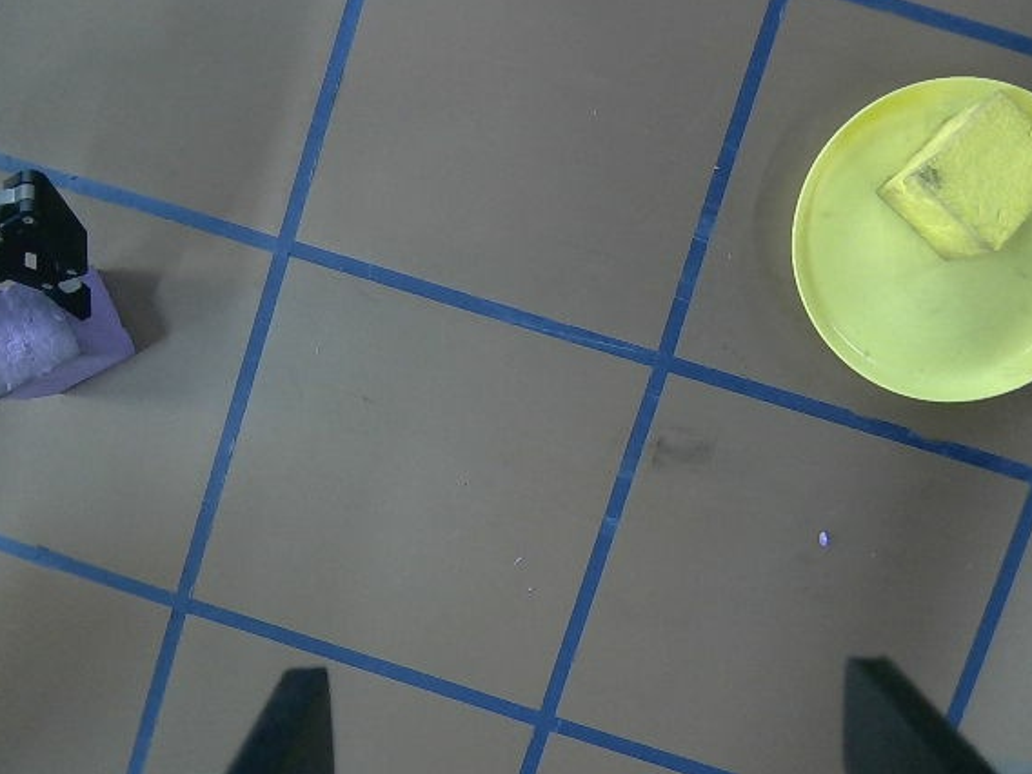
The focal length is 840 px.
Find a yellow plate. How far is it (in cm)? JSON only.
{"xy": [940, 331], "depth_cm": 50.3}
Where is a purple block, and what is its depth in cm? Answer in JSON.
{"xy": [31, 349], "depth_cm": 47.4}
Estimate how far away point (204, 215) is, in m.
0.528
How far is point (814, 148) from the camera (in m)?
0.505
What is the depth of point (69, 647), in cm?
55.3
